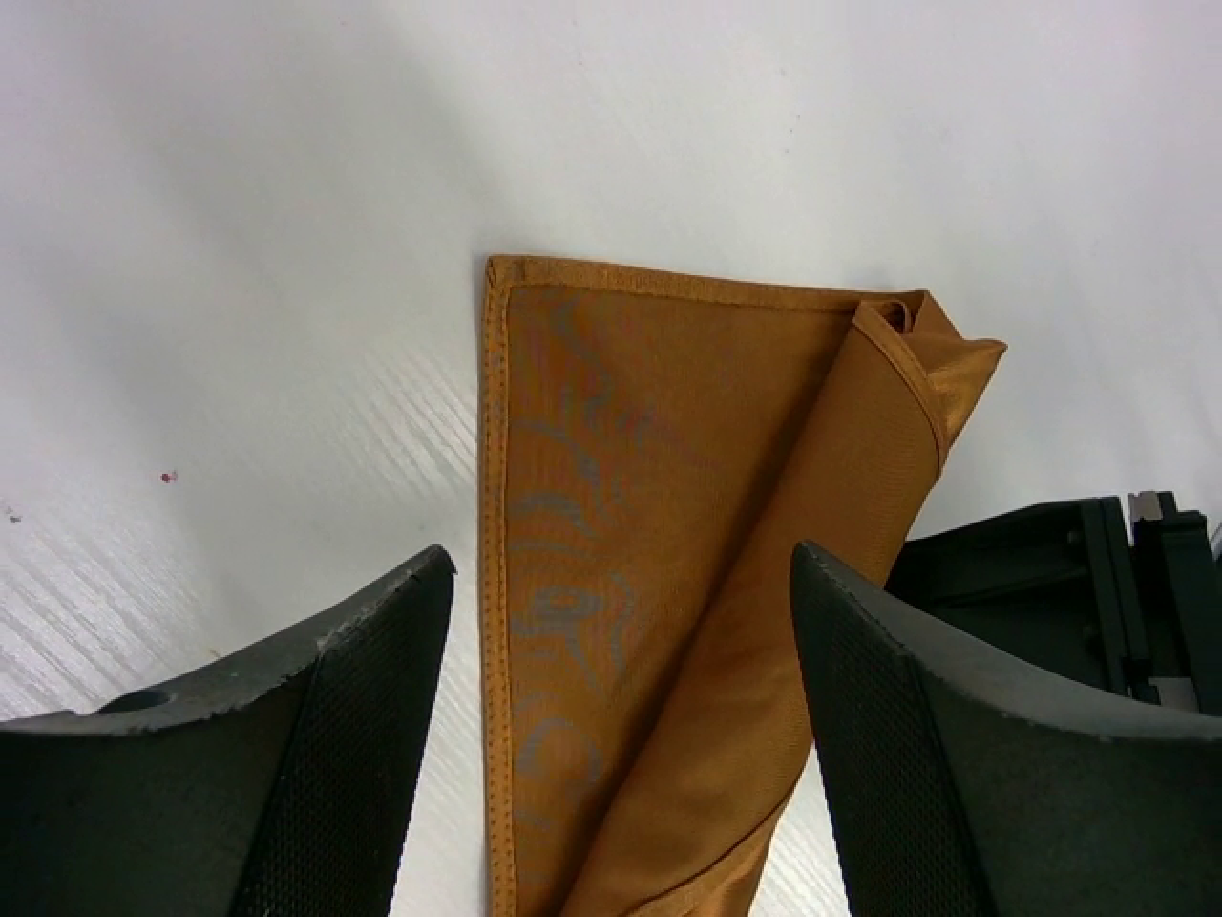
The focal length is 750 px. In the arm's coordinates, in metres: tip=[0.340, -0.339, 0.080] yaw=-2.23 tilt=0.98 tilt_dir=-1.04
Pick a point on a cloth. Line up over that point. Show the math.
Cloth: pixel (684, 428)
Spot straight below the gripper: (495, 528)
Gap right in the picture ≈ 0.064 m
Gap up in the picture ≈ 0.028 m
Picture right, in the arm's axes = (cos(yaw), sin(yaw)) = (cos(-2.23), sin(-2.23)) = (-0.612, -0.790)
Picture up, in the arm's axes = (-sin(yaw), cos(yaw)) = (0.790, -0.612)
Move = gap right × picture right + gap up × picture up = 0.064 × (-0.612, -0.790) + 0.028 × (0.790, -0.612) = (-0.017, -0.068) m
Target = tip + move = (0.340, -0.339) + (-0.017, -0.068) = (0.323, -0.407) m
Length of the move = √((-0.017)² + (-0.068)²) = 0.070 m
Lined up already (within 0.02 m)? 0.070 ≥ 0.02, so no
